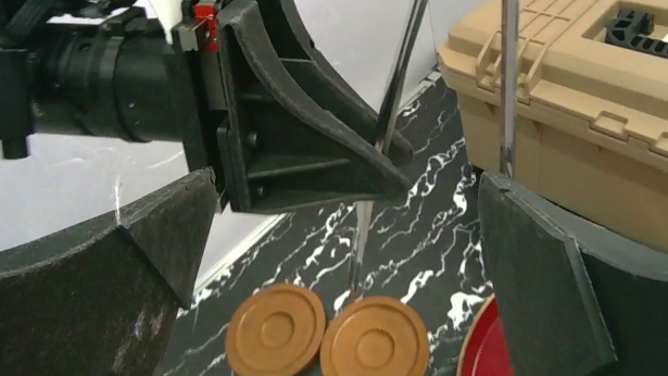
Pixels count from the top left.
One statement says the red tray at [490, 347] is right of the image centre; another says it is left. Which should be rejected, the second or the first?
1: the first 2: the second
2: the second
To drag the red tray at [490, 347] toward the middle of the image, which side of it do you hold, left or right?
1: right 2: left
2: left
